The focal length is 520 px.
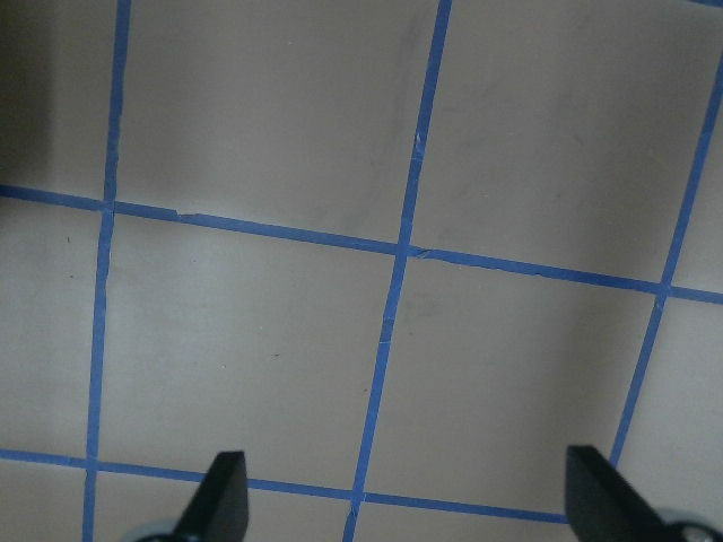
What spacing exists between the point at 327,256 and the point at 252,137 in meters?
0.117

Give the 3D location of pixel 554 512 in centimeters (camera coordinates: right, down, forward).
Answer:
(18.8, 23.5, 51.4)

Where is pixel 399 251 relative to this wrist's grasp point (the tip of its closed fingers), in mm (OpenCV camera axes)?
(19, -77, 296)

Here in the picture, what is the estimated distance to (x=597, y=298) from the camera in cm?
47.4

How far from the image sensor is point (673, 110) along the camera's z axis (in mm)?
447

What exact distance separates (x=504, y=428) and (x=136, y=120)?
1.385 ft

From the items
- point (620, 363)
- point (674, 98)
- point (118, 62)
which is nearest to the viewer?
point (118, 62)

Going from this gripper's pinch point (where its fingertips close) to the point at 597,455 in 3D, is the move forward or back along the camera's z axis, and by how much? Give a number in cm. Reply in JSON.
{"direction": "back", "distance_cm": 2.5}

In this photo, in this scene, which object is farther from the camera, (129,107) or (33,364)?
(33,364)

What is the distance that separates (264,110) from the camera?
0.428m

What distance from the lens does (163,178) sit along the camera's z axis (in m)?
0.433

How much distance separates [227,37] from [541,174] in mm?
283

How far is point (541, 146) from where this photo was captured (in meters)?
0.446

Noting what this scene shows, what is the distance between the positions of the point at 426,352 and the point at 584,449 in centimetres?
33.7

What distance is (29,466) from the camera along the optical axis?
0.474 meters

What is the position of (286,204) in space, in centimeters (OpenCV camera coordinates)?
(-6.5, -5.7, 44.3)

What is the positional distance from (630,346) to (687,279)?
7.8 centimetres

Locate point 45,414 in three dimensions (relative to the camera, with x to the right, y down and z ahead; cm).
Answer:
(-28.3, 12.7, 46.5)

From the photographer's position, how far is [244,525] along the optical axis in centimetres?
14.3

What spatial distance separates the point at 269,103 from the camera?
1.401 ft

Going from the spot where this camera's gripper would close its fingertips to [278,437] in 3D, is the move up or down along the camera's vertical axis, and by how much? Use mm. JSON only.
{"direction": "down", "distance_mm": 94}

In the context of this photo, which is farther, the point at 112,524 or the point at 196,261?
the point at 112,524

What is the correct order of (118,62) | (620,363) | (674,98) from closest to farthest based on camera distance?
(118,62), (674,98), (620,363)

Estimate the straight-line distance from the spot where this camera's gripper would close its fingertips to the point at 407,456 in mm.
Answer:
354

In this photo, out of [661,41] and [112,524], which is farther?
[112,524]

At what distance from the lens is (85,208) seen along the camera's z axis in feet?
1.424

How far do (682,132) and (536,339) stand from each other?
8.61 inches
